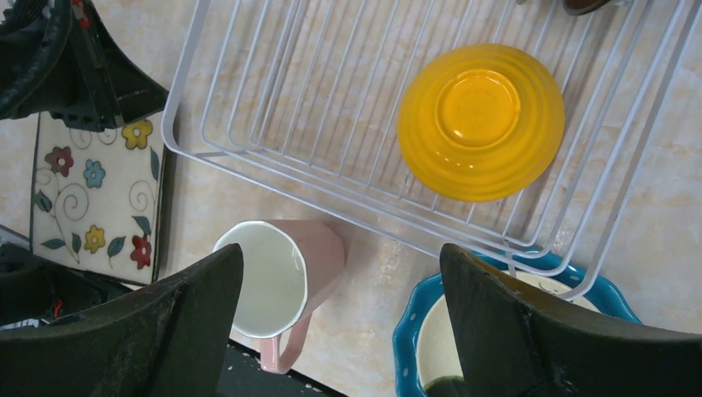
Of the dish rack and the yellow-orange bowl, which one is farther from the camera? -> The dish rack
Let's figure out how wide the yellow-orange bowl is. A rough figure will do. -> 12 cm
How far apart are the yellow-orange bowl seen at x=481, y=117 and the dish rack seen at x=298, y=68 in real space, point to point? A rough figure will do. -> 20 cm
